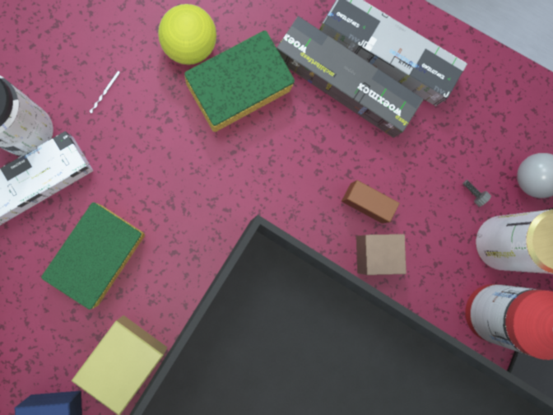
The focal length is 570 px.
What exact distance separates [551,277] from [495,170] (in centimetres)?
14.8

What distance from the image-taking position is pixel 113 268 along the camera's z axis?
2.056ft

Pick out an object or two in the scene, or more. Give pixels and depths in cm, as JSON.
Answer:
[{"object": "can", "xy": [533, 242], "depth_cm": 59.1}, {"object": "cube", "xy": [381, 254], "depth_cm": 65.2}, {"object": "box", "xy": [348, 77], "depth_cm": 67.1}]

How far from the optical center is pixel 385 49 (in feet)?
2.224

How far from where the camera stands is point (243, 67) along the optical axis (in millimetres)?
656

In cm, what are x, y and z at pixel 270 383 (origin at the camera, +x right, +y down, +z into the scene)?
(-0.7, 20.5, 67.0)

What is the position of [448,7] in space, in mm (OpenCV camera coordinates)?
(415, -481, 1402)

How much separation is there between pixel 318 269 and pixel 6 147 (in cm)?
37.3

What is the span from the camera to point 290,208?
0.690 m

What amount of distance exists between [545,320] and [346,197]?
0.243m

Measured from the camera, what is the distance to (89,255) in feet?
2.050

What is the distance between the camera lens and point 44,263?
0.655 meters

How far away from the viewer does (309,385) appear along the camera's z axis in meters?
0.674

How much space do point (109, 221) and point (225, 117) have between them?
0.175 m

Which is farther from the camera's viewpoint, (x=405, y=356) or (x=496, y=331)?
(x=405, y=356)

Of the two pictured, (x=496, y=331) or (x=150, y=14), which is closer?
(x=496, y=331)

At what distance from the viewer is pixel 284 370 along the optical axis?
673 millimetres
